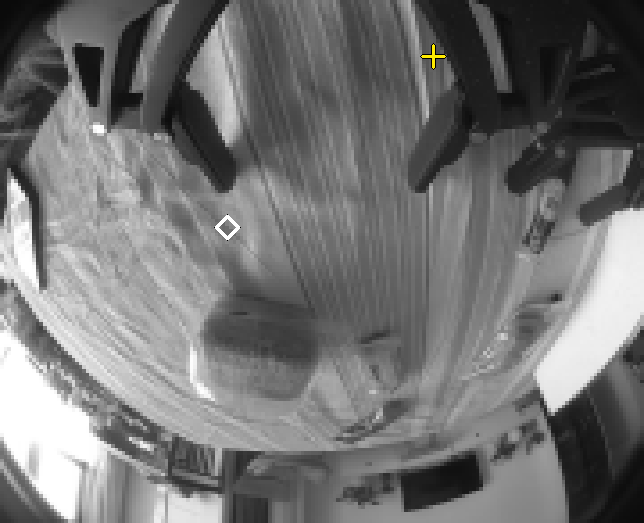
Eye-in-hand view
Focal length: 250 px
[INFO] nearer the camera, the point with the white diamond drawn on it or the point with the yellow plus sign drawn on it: the point with the yellow plus sign drawn on it
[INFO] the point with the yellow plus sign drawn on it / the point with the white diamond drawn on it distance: 0.14 metres
